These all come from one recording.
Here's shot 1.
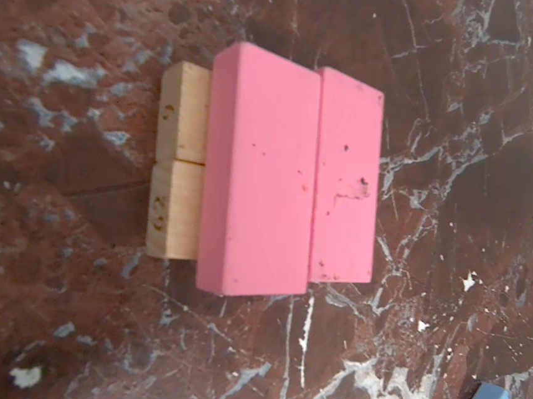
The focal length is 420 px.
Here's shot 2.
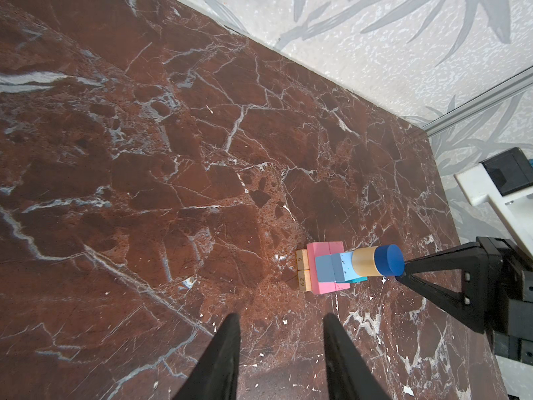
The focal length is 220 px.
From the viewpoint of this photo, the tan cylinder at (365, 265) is 239 mm away.
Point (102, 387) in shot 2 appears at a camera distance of 185 mm.
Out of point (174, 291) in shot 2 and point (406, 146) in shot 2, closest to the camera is point (174, 291) in shot 2.
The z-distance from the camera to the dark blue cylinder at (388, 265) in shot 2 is 215 mm.
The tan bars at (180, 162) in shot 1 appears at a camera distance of 114 mm.
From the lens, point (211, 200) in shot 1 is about 113 mm away.
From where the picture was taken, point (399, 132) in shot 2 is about 593 mm away.
